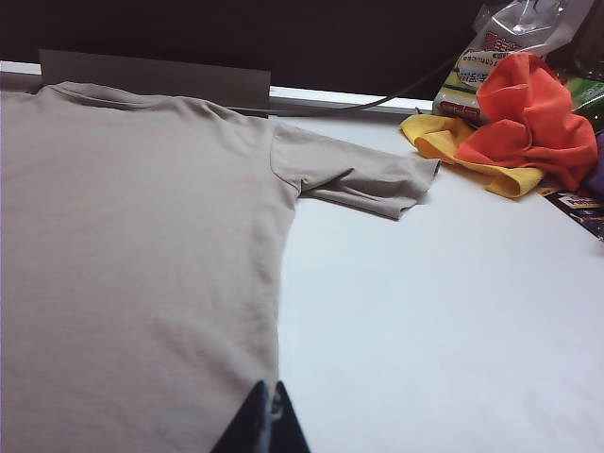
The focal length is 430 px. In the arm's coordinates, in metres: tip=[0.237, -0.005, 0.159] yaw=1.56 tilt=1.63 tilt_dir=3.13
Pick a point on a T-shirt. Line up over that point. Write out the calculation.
T-shirt: pixel (147, 205)
Where the gripper would land: below the picture
Error right in the picture ≈ -0.150 m
Error up in the picture ≈ 0.314 m
Picture right, in the arm's axes = (cos(yaw), sin(yaw)) = (cos(1.56), sin(1.56)) = (0.011, 1.000)
Picture up, in the arm's axes = (-sin(yaw), cos(yaw)) = (-1.000, 0.011)
Move = error right × picture right + error up × picture up = -0.150 × (0.011, 1.000) + 0.314 × (-1.000, 0.011) = (-0.316, -0.147) m
New position = tip + move = (0.237, -0.005) + (-0.316, -0.147) = (-0.079, -0.152) m
Distance to move = √((-0.316)² + (-0.147)²) = 0.349 m
Lined up before the move (within 0.02 m)? 0.349 ≥ 0.02, so no
